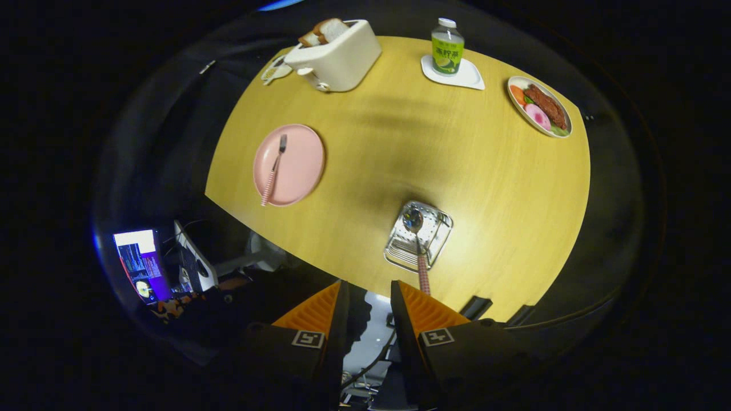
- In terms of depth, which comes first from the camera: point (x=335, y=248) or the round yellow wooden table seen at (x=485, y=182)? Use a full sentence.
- Between point (x=335, y=248) and the round yellow wooden table seen at (x=485, y=182), the one more in the foreground is the round yellow wooden table seen at (x=485, y=182).
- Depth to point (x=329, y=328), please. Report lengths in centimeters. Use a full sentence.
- The estimated depth of point (x=329, y=328) from the camera is 7.8 centimeters.
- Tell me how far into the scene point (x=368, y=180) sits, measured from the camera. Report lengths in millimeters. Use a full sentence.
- Measured from the camera, point (x=368, y=180) is 359 millimeters away.
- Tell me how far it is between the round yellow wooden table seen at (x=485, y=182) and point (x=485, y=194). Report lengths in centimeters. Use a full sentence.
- The actual distance between the round yellow wooden table seen at (x=485, y=182) and point (x=485, y=194) is close to 2.6 centimeters.
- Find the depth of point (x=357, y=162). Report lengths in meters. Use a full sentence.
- In camera coordinates, point (x=357, y=162) has a depth of 0.361 meters.
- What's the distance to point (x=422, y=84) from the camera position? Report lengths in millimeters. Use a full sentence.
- The depth of point (x=422, y=84) is 304 millimeters.
